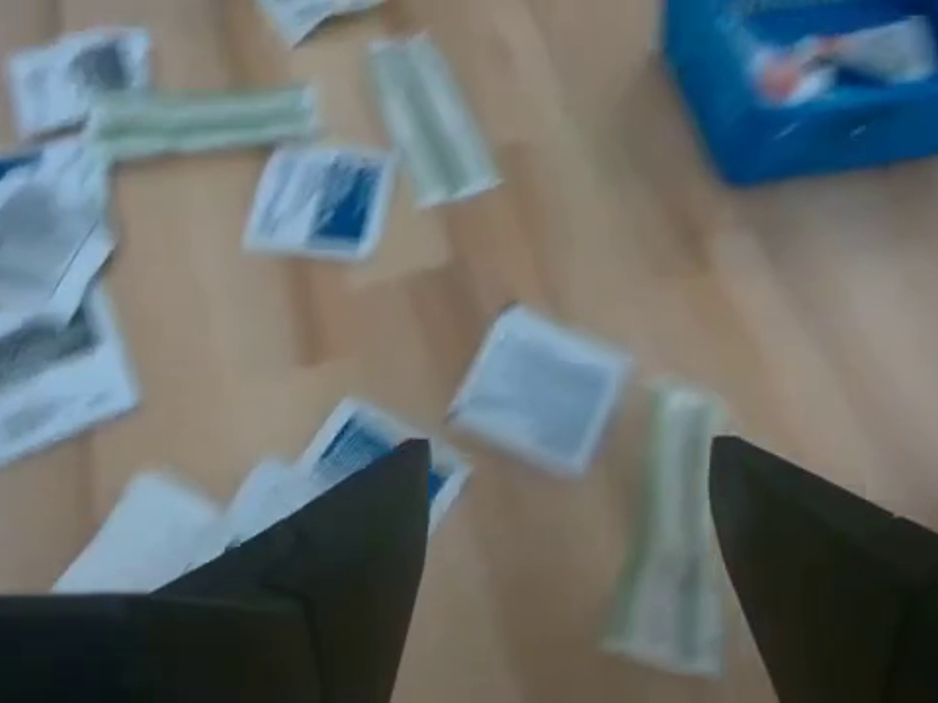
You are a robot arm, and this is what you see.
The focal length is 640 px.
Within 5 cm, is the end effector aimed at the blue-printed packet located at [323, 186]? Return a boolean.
false
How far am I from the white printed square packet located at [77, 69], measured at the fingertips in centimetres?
28.7 cm
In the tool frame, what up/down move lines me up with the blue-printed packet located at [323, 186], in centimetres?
3.0 cm up
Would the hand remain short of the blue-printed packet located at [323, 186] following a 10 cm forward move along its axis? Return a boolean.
true
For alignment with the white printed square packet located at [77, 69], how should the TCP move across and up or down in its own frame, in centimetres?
19.7 cm to the left, 7.6 cm up
